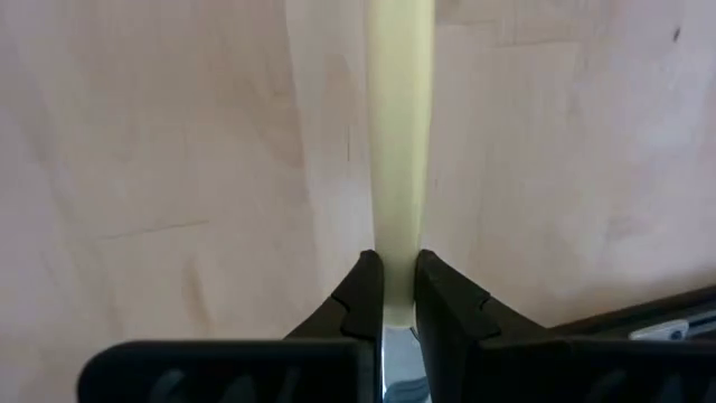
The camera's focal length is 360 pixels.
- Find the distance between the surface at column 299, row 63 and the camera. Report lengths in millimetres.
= 152
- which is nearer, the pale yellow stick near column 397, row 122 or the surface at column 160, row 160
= pale yellow stick near column 397, row 122
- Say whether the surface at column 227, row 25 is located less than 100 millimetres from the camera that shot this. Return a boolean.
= False
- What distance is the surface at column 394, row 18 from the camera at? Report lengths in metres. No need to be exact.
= 0.07
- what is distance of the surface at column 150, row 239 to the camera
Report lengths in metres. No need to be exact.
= 0.17
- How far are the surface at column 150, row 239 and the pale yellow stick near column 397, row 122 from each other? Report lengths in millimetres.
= 141
